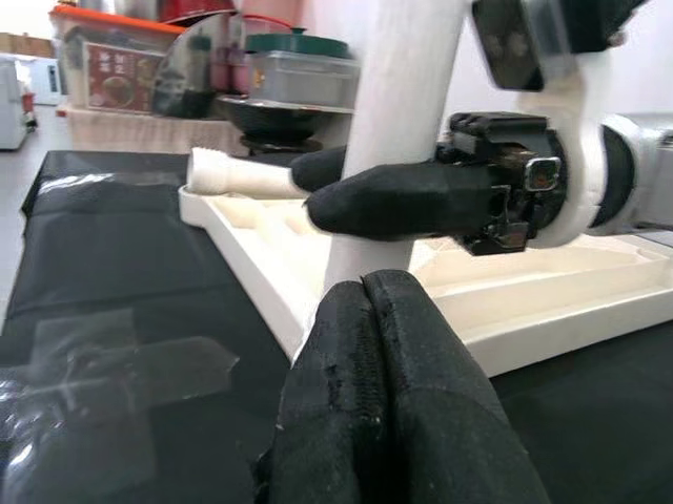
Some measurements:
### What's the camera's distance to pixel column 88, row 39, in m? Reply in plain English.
Measured from the camera, pixel column 88, row 39 is 1.119 m away.

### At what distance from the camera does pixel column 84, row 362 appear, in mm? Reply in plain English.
Pixel column 84, row 362 lies at roughly 259 mm from the camera.

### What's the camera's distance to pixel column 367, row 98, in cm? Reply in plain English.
In camera coordinates, pixel column 367, row 98 has a depth of 16.5 cm.

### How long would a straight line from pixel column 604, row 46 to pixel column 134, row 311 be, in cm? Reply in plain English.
A straight line from pixel column 604, row 46 to pixel column 134, row 311 would be 31.7 cm long.

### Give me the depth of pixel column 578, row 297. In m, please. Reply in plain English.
From the lens, pixel column 578, row 297 is about 0.366 m away.

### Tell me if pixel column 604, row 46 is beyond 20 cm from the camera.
no

